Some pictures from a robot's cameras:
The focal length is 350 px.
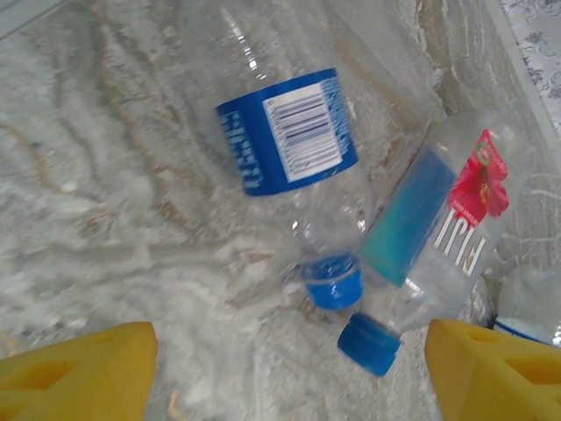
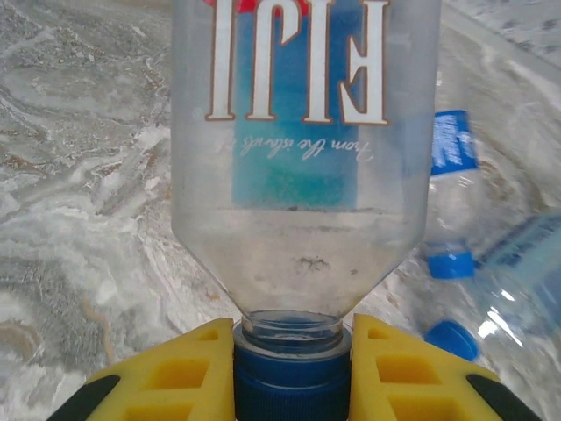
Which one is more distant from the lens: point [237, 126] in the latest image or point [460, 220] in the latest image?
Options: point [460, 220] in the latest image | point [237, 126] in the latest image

point [460, 220] in the latest image

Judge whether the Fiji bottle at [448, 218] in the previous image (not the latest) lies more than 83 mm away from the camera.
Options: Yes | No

Yes

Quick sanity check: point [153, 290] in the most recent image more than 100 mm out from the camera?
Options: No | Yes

Yes

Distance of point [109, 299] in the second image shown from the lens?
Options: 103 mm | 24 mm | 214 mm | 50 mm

214 mm

